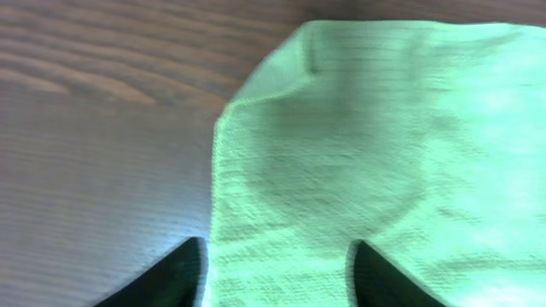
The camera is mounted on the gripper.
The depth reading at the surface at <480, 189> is 7.6 in.
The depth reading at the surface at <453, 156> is 7.6 in.
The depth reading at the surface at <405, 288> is 2.4 in.
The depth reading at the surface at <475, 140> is 7.6 in.
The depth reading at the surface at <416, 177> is 7.5 in.
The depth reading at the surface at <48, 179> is 7.3 in.
